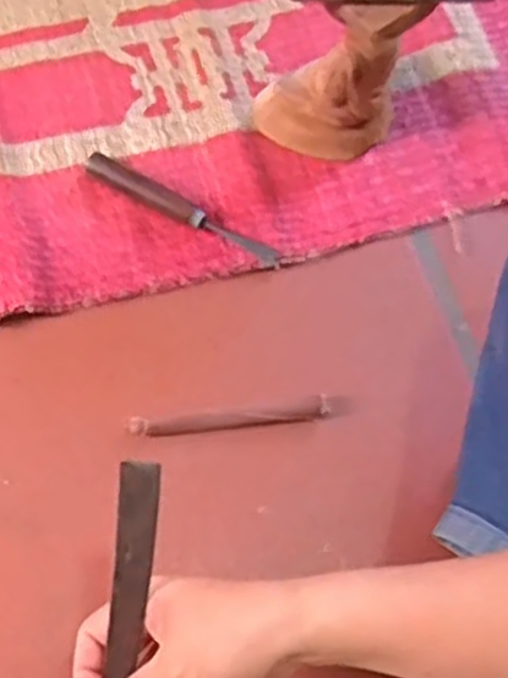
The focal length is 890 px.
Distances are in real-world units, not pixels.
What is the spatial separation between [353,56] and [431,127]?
0.485 feet

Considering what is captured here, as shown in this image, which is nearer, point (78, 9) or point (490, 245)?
point (490, 245)

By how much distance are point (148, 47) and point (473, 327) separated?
0.375 meters

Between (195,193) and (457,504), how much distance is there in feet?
1.122

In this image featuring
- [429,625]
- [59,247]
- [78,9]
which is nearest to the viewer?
[429,625]

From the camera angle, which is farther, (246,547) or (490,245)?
(490,245)

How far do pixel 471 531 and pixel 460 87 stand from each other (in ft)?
1.455

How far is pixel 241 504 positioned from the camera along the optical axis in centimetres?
63.7

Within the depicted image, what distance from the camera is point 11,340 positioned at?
66.0 cm

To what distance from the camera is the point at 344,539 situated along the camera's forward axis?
63.5cm

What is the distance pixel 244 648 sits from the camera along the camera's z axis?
0.419 meters

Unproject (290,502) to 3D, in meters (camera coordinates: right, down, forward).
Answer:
(0.025, 0.117, 0.642)

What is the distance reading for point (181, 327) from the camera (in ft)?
2.208

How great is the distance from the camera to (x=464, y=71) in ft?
2.611

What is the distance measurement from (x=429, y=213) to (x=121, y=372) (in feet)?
0.951

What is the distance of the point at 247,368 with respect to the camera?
668mm

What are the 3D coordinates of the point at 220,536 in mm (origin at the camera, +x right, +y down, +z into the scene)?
(-24, 139, 628)

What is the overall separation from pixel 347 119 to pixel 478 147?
0.128 metres

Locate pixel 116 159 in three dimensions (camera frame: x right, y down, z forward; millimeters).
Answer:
(-115, -149, 729)

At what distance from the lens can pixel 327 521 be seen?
2.097ft

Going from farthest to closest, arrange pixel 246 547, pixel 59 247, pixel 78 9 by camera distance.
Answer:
pixel 78 9 > pixel 59 247 > pixel 246 547

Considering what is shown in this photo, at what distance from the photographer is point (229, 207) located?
0.719 m
